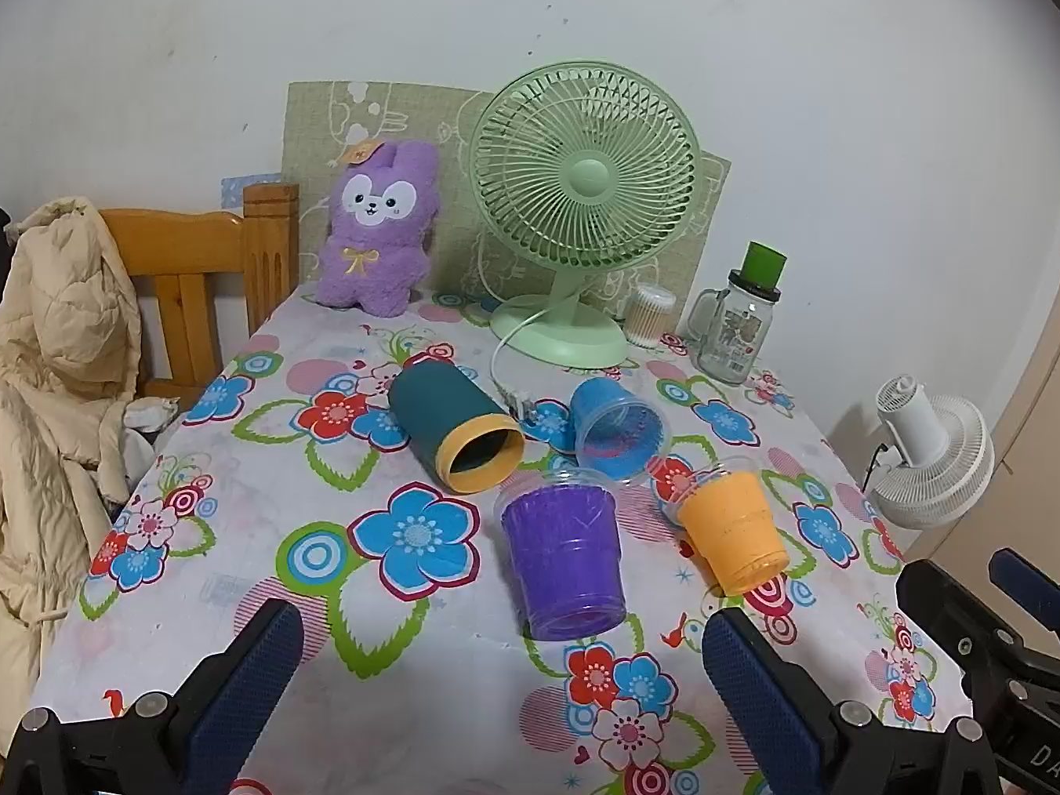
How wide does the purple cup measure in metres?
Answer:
Around 0.060 m.
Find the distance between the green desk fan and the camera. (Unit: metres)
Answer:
Around 0.354 m.
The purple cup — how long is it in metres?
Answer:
Around 0.095 m.
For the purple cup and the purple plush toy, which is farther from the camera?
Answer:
The purple plush toy.
